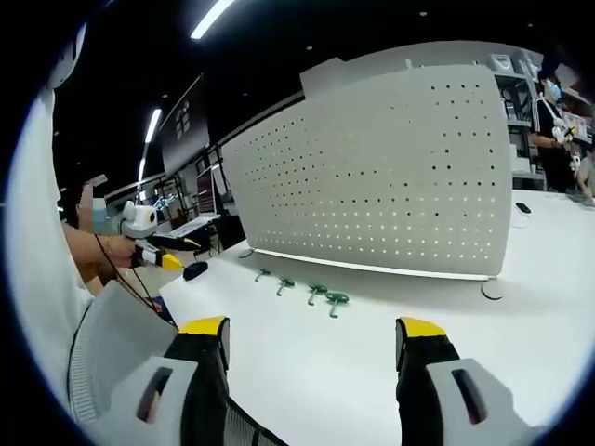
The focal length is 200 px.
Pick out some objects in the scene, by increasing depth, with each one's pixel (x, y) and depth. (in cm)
1. white pegboard: [409, 169], 28.1 cm
2. green hook: [336, 298], 33.2 cm
3. green hook: [315, 289], 37.8 cm
4. green hook: [288, 282], 42.2 cm
5. black computer mouse: [193, 270], 55.7 cm
6. black wall screen: [184, 131], 71.2 cm

